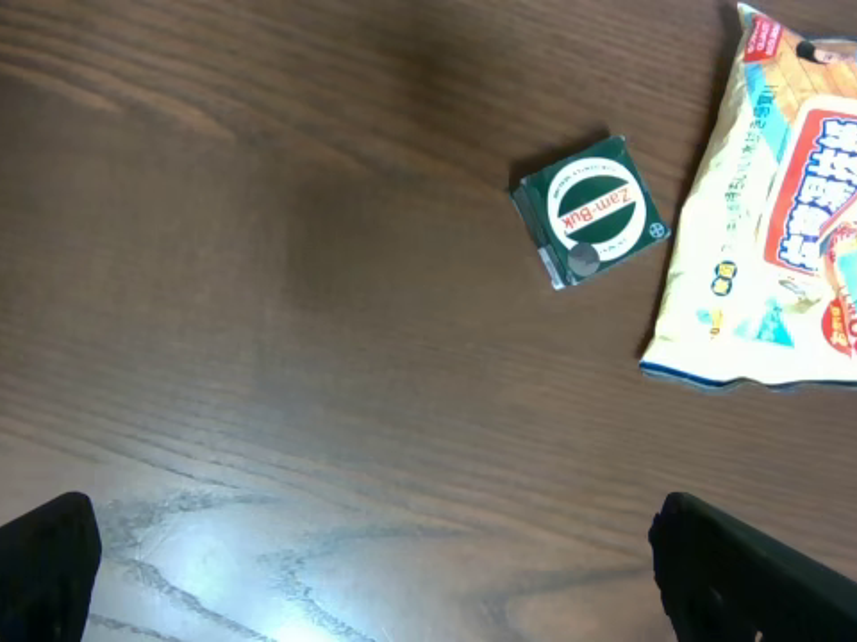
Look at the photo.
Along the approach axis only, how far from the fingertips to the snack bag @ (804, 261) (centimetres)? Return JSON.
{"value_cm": 20.2}
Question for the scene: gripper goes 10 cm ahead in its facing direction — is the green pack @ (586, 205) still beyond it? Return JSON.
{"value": true}
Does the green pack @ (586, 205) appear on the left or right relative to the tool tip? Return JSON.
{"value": "right"}
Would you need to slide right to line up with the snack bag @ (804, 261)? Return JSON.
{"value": true}
